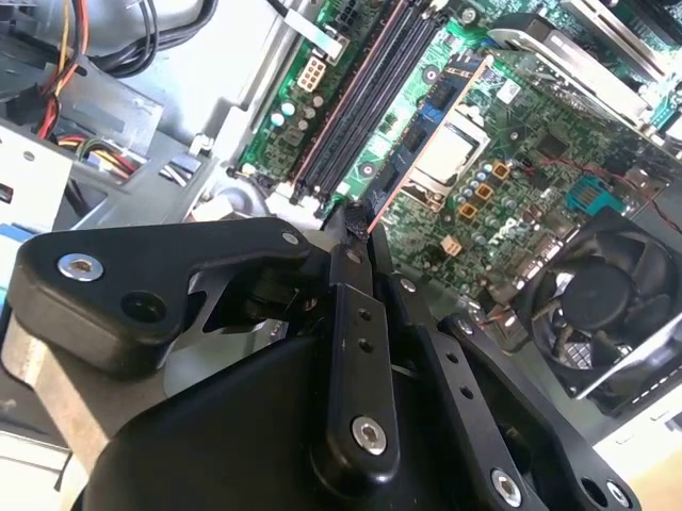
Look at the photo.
> What distance separates the spot at pixel (515, 368) from the camera?
4.2 inches
> Give me the depth of the spot at pixel (518, 130).
11.6 inches
> Tell which is farther away: the spot at pixel (174, 408) or the spot at pixel (643, 434).
The spot at pixel (643, 434)
